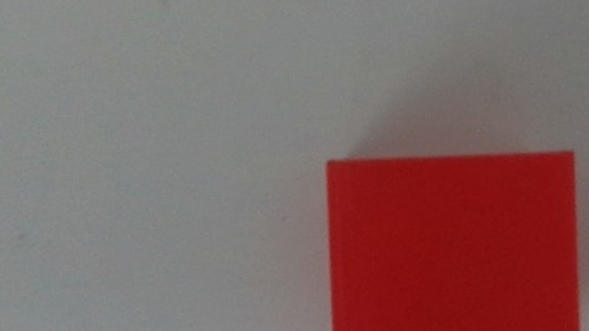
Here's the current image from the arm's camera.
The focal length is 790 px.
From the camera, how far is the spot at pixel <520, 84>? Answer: Around 7.9 inches.
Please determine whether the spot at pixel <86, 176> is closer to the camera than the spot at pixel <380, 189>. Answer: No.
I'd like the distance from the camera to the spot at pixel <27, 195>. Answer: Around 8.5 inches.
